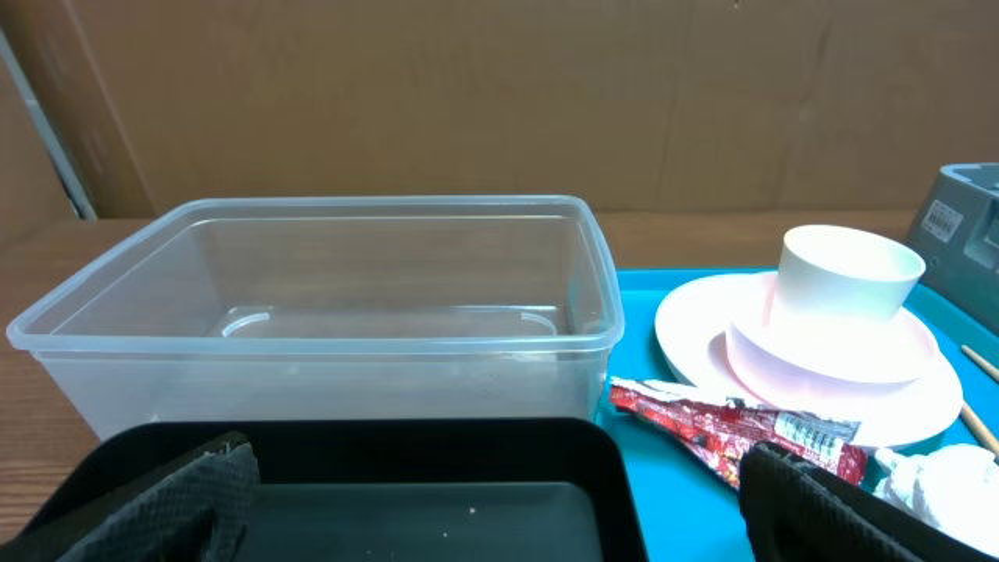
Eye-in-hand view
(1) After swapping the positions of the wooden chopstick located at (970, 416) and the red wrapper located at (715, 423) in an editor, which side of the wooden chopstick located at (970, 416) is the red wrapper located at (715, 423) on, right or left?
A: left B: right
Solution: B
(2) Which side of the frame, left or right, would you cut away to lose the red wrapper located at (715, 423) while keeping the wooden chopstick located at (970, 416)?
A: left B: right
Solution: A
